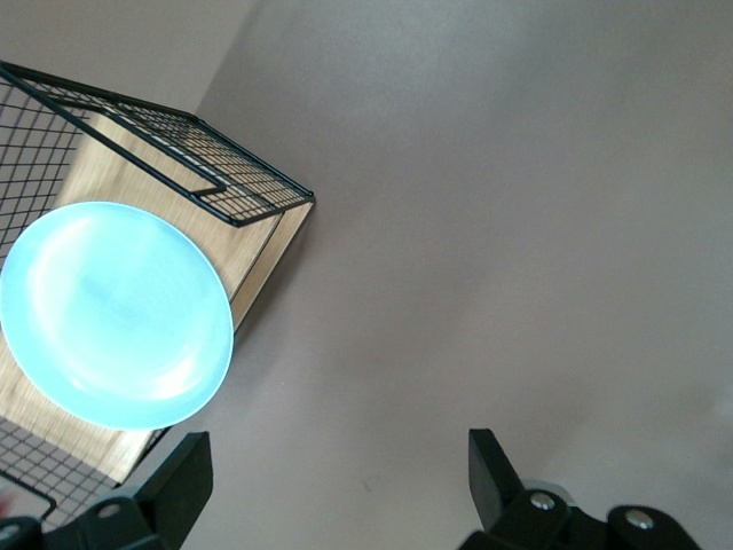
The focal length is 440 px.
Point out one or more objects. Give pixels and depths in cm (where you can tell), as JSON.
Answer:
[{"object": "basket", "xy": [206, 182]}, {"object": "plate", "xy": [115, 316], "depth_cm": 34.2}]

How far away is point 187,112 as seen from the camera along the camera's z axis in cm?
46.5

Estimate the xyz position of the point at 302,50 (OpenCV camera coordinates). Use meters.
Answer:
(-0.067, -0.227, 0.443)

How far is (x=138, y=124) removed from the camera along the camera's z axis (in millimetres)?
308

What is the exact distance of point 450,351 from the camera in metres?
0.512

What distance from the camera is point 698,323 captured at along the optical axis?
0.483 m

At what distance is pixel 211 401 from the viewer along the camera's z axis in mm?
552

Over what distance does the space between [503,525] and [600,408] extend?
0.496 meters

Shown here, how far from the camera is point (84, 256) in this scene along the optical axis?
12.90 inches

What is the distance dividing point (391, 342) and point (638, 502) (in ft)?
1.213

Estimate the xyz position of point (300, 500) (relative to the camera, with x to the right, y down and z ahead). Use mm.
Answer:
(-90, 294, 579)

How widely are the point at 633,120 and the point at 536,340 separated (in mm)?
248

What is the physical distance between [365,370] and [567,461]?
27.1 centimetres

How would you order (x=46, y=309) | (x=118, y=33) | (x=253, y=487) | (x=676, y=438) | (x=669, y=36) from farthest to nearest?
1. (x=253, y=487)
2. (x=676, y=438)
3. (x=118, y=33)
4. (x=669, y=36)
5. (x=46, y=309)

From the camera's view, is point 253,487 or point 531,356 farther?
point 253,487

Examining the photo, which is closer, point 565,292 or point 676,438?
point 565,292

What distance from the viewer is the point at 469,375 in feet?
1.700

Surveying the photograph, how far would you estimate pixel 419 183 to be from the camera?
46.8 centimetres
